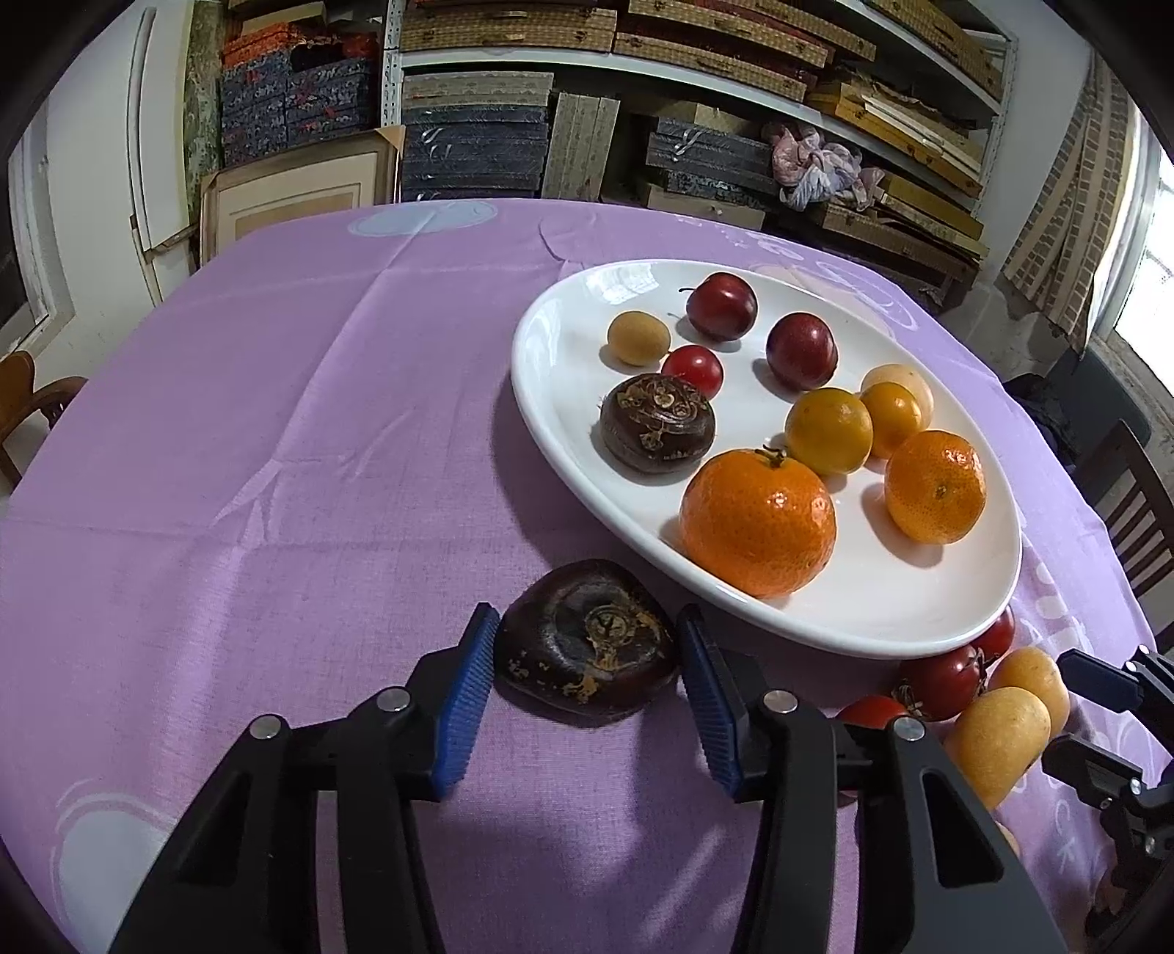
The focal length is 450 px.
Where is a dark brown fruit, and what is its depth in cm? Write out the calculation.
Location: (657, 420)
Edges: (600, 428), (715, 420)
Span in pixels = √((715 - 600)² + (428 - 420)²) = 115 px
True span ≈ 4.2 cm
Depth = focal length · true span / span in pixels = 450 · 4.2 / 115 = 16.4 cm
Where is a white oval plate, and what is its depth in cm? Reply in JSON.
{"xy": [918, 617], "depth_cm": 13.0}
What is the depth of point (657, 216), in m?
0.48
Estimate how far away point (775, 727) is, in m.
0.07
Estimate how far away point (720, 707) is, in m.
0.08
